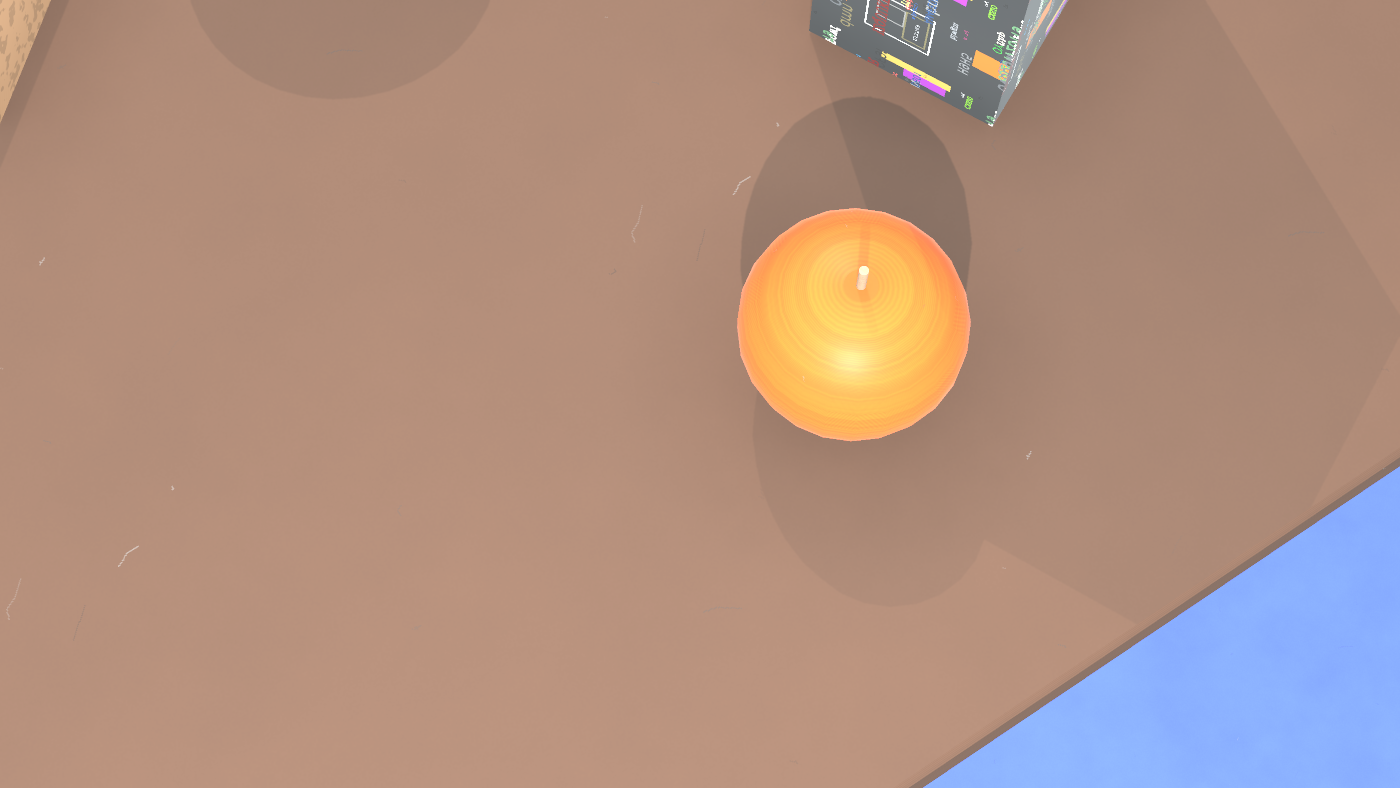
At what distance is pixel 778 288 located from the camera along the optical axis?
58.6cm

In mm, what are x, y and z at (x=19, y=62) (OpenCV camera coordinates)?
(-194, -94, 655)

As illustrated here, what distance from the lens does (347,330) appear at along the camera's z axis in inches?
24.98

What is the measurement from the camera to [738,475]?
2.040ft

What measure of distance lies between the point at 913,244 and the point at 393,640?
171mm

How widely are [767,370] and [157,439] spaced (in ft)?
0.554

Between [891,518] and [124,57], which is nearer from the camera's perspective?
[891,518]

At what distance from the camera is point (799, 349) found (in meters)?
0.581

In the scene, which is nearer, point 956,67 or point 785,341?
point 785,341

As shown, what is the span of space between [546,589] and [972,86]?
183 millimetres

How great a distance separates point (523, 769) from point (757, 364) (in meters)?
0.121

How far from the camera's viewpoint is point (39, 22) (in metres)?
0.662

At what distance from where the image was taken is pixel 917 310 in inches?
22.85

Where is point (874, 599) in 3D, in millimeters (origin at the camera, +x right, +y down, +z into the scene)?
(46, 55, 611)

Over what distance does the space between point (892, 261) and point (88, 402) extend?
0.731 ft

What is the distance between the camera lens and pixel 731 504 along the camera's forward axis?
619 millimetres

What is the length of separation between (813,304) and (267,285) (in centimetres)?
16.0

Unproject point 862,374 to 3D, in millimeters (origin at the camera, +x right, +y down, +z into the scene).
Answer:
(41, -5, 579)

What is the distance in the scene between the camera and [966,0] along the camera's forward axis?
602 millimetres

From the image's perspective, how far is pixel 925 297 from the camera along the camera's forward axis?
1.911 ft
